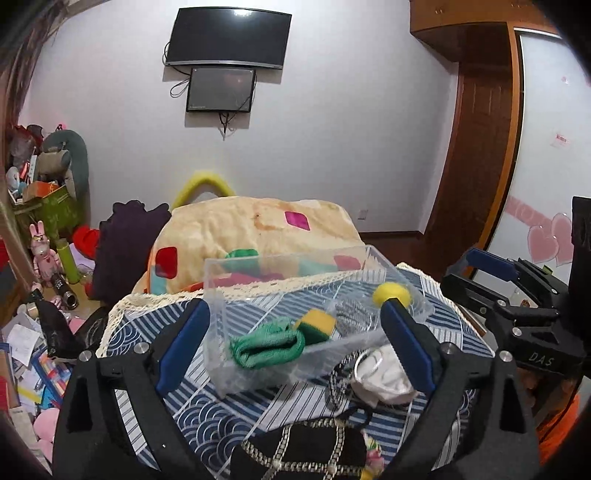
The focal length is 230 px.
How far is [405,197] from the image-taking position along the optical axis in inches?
79.41

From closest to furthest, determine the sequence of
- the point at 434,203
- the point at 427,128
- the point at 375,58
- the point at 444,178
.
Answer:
the point at 375,58 → the point at 427,128 → the point at 444,178 → the point at 434,203

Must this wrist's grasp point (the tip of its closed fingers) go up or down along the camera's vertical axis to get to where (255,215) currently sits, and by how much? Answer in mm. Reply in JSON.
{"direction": "up", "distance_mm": 113}

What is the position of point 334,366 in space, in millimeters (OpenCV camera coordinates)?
(41, 137, 215)

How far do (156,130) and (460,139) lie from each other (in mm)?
2531

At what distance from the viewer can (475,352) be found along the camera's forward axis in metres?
0.231

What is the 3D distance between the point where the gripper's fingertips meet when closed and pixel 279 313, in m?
0.191

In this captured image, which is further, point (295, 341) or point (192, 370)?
point (192, 370)

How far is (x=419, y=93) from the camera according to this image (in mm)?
1494

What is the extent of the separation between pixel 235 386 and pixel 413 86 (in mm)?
2225

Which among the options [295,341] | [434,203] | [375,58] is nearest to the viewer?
[295,341]

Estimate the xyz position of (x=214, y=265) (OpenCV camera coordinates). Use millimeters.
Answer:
(-107, 35, 284)

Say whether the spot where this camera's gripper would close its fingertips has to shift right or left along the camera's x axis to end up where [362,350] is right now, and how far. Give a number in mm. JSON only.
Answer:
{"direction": "right", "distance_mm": 70}

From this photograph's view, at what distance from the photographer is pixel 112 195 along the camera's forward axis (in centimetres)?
117.3

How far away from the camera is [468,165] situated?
5.171 feet

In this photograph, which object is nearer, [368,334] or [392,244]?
[368,334]

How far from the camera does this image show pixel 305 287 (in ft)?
1.192

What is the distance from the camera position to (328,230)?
82.0cm

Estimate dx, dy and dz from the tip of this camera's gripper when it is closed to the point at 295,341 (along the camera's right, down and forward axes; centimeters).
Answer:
(0.0, 4.9, 4.1)

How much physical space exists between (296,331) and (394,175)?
6.539 ft

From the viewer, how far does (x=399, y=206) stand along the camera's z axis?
204.8cm

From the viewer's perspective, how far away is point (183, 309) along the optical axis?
0.293 metres

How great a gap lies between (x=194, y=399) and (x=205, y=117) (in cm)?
143.5

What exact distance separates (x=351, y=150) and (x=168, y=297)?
5.327 feet

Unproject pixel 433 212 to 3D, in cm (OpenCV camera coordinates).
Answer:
(145.7, -28.3, 209.1)

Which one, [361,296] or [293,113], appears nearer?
[361,296]

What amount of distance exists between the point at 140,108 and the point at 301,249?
1.336m
